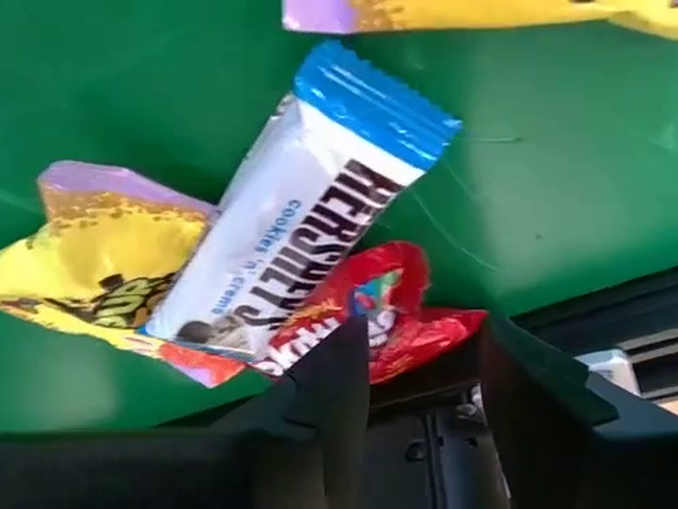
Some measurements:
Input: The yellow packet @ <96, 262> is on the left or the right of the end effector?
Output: left
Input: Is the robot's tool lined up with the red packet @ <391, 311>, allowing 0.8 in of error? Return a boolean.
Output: true
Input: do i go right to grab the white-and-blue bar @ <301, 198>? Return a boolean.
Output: false
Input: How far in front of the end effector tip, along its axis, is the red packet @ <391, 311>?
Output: 0.7 in
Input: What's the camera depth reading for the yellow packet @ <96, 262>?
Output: 3.9 in
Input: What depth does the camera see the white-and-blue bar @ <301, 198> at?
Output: 3.5 in
